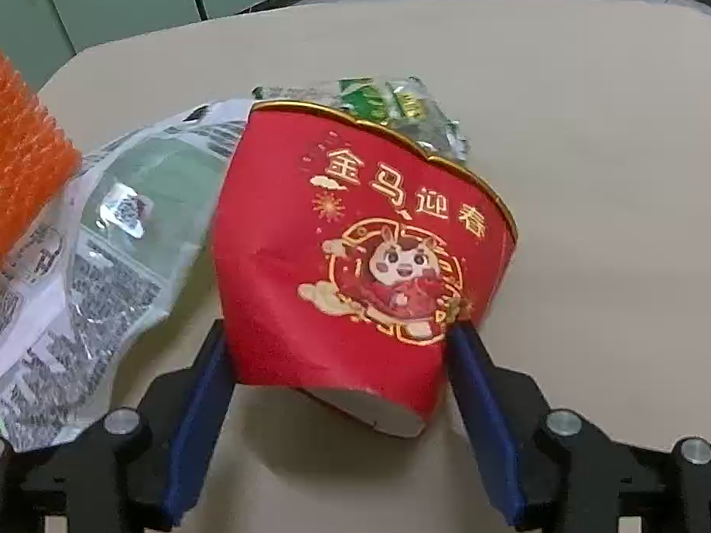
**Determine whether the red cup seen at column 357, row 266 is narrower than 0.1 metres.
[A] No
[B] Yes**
B

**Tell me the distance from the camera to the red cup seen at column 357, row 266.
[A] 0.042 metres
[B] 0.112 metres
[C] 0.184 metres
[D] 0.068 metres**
B

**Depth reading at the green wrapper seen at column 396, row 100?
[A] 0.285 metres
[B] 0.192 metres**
B

